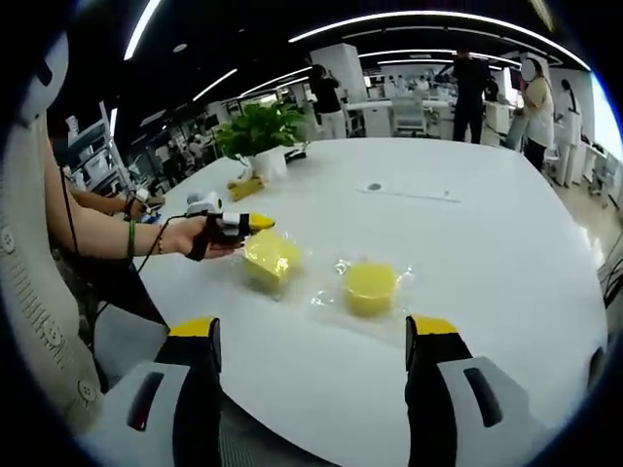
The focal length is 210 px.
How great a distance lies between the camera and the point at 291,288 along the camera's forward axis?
359 mm

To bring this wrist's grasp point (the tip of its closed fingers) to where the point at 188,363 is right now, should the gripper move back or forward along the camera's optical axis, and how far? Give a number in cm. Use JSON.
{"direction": "back", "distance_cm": 6.8}

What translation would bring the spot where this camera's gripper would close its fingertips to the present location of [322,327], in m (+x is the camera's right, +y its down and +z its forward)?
(0.003, 0.091, 0.155)

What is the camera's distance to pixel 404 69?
4.12 m

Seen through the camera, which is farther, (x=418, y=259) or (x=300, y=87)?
(x=300, y=87)

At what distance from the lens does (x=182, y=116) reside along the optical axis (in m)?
4.45

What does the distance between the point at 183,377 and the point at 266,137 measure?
778mm

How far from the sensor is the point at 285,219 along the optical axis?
0.56 m

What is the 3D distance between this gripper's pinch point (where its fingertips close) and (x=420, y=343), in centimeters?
6.5

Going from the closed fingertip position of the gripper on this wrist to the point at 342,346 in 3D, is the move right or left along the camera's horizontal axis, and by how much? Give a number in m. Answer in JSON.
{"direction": "right", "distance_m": 0.029}

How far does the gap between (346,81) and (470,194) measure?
551.5 centimetres

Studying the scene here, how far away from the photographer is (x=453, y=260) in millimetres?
306

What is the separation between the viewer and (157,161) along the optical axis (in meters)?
4.39

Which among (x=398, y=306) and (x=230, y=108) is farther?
(x=230, y=108)

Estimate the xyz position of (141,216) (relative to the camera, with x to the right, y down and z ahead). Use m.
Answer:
(-1.032, -0.080, 0.914)

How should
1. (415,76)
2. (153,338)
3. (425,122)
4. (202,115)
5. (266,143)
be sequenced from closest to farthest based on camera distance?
(153,338), (266,143), (425,122), (415,76), (202,115)

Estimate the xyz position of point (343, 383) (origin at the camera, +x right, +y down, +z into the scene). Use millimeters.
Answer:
(38, 196, 205)

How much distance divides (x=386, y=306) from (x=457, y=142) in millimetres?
959

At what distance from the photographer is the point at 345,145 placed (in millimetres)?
1016

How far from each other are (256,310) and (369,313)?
0.633ft

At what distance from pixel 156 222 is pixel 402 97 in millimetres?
3303

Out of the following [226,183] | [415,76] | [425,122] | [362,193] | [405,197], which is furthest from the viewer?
[415,76]

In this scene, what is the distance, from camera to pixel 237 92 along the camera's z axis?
4.67m

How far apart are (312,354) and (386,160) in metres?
0.72

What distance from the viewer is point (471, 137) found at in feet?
6.41

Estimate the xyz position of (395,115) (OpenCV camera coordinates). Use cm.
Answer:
(125.4, -174.5, 259.4)

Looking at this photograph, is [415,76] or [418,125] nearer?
[418,125]
